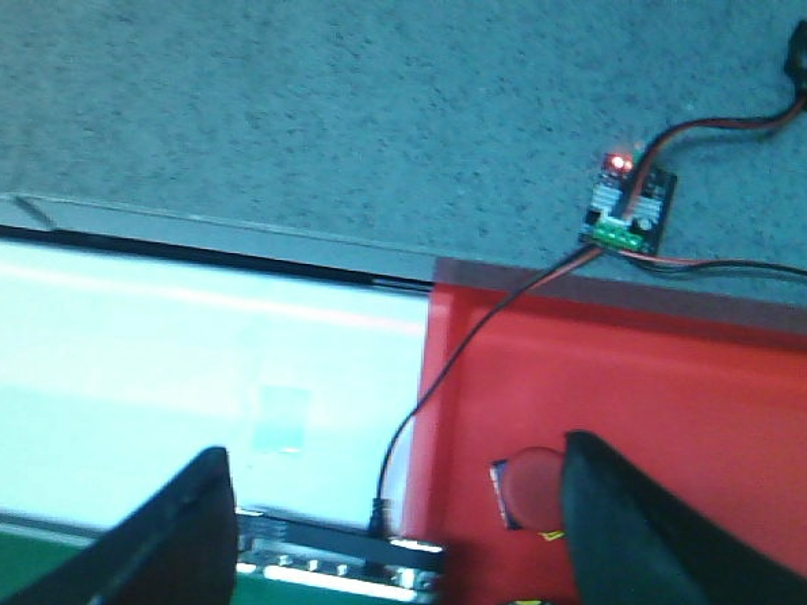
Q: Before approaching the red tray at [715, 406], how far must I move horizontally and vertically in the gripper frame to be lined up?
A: 18.0cm to the right; 11.5cm down
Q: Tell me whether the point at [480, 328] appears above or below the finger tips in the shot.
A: Above
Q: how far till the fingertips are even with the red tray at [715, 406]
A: Approximately 24.2cm
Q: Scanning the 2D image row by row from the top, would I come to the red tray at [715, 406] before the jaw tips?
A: Yes
